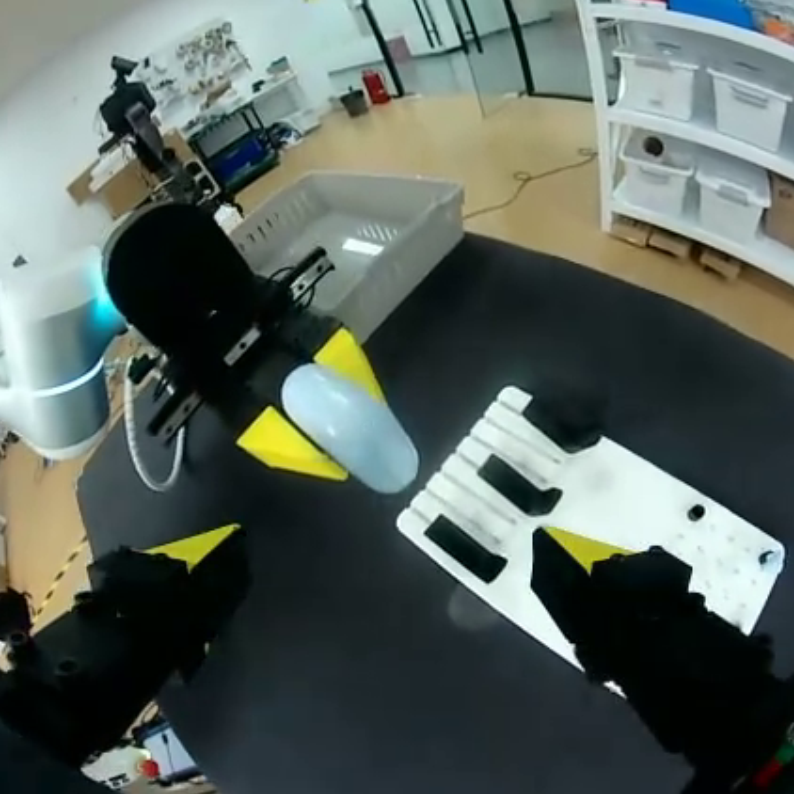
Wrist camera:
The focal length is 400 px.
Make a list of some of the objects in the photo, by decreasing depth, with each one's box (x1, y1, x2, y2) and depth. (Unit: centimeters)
red fire extinguisher: [361, 70, 391, 105]; 321.6 cm
cardboard box: [649, 228, 694, 260]; 124.9 cm
cardboard box: [698, 246, 741, 280]; 112.8 cm
white storage box: [619, 130, 694, 214]; 103.1 cm
white storage box: [230, 171, 463, 342]; 55.5 cm
white plastic board: [397, 388, 785, 666]; 26.4 cm

